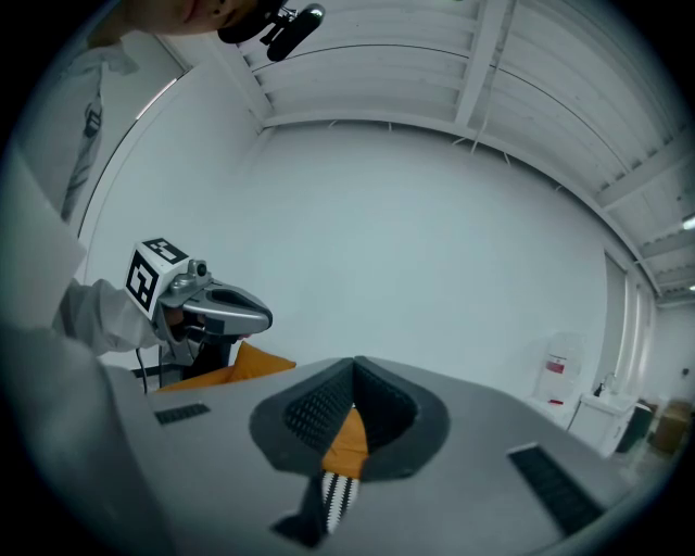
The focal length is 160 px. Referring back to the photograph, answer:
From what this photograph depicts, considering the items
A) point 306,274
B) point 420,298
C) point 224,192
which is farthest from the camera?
point 224,192

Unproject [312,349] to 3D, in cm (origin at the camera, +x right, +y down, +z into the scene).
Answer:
(-23.4, 44.6, 94.6)

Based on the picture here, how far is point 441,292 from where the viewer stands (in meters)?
0.90

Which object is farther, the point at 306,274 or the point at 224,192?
the point at 224,192

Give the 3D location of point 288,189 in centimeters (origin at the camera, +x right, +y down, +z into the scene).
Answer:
(-49.8, -70.0, 118.2)

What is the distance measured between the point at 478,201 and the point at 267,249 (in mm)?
1574

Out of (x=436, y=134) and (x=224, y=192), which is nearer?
(x=436, y=134)

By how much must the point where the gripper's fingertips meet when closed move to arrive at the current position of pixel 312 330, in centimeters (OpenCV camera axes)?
(-22.7, 27.9, 85.9)

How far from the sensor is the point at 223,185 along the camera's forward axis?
1.23 metres

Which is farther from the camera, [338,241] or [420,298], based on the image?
[338,241]

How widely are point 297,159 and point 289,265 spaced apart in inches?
38.94

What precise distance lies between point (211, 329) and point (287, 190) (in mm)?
1322

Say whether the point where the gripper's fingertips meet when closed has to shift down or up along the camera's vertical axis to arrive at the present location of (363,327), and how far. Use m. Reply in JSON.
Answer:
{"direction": "down", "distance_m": 0.243}

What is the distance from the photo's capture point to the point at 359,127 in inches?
47.99

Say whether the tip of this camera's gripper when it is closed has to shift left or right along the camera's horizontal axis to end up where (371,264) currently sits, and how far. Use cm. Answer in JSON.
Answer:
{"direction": "right", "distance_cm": 13.7}

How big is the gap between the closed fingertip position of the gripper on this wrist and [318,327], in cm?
91.3

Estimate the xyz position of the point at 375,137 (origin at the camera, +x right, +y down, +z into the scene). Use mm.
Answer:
(215, -1213, 1170)

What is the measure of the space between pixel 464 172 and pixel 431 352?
133.5 centimetres

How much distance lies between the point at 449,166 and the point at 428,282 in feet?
3.13

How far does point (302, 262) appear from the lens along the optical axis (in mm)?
1051

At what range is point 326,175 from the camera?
1.15 m

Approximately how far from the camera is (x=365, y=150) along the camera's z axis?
1.15 m

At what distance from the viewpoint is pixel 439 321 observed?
2.861 ft

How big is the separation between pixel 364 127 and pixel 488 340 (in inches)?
77.32

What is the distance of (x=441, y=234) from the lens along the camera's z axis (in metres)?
0.95

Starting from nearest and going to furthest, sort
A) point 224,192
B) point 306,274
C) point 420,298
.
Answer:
point 420,298 → point 306,274 → point 224,192

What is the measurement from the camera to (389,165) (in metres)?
1.09
